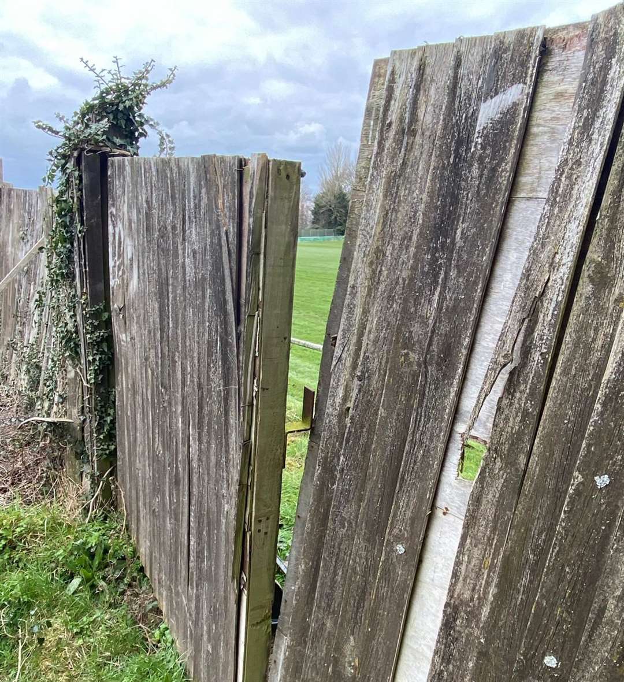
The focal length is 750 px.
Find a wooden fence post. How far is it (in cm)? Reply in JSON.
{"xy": [95, 311], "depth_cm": 356.4}
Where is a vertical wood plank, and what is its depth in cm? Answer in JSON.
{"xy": [328, 355], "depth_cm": 221.0}
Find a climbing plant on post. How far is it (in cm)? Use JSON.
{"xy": [89, 255], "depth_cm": 352.2}
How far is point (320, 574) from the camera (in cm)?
222.1
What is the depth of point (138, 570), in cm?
354.2
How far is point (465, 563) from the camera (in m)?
1.899
